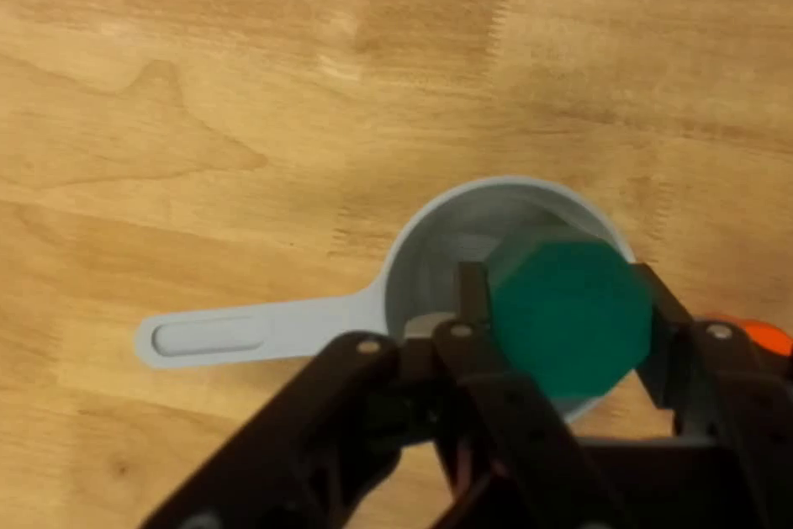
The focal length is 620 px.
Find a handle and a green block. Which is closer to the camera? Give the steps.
Handle: pixel (266, 331), depth ≈ 20.6 cm
Green block: pixel (573, 306), depth ≈ 14.3 cm
Comparison: 14.3 < 20.6
Answer: green block
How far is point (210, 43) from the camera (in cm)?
26.0
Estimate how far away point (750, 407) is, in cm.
9.4
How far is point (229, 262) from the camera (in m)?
0.265
